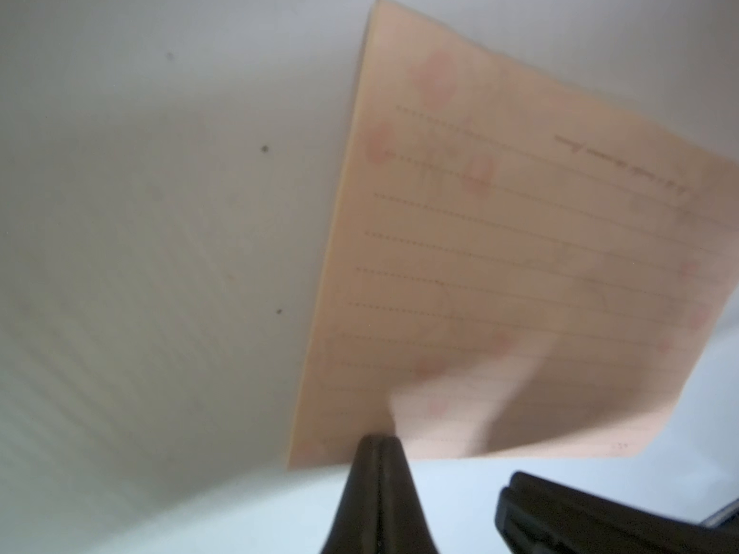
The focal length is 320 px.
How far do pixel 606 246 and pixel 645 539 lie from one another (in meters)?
0.071

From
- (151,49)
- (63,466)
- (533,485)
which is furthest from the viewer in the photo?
(533,485)

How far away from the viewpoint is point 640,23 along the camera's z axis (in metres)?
0.066

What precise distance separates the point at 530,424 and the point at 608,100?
0.301ft

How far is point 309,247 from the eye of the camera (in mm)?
66

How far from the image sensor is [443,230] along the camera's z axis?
0.072m

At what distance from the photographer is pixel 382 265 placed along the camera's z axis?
0.071 metres

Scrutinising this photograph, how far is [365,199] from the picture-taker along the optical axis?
0.214 feet

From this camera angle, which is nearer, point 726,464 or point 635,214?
point 635,214

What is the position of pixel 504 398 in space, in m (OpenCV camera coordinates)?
(0.042, 0.035, 0.098)

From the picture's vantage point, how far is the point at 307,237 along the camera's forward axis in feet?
0.215

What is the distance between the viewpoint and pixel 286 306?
0.070m

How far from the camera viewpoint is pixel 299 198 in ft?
0.204

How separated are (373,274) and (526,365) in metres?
0.058

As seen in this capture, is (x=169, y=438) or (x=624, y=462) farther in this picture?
(x=624, y=462)

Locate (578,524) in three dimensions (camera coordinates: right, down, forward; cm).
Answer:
(6.0, 6.6, 9.1)

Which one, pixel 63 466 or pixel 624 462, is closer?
pixel 63 466

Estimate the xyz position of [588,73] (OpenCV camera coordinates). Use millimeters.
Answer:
(48, -42, 67)

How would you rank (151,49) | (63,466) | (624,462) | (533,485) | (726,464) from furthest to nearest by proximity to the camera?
(726,464)
(624,462)
(533,485)
(63,466)
(151,49)

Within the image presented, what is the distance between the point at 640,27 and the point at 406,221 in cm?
6.4

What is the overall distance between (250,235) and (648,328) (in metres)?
0.126

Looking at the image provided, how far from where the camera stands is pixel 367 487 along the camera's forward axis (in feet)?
0.241

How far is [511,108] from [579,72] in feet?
0.058
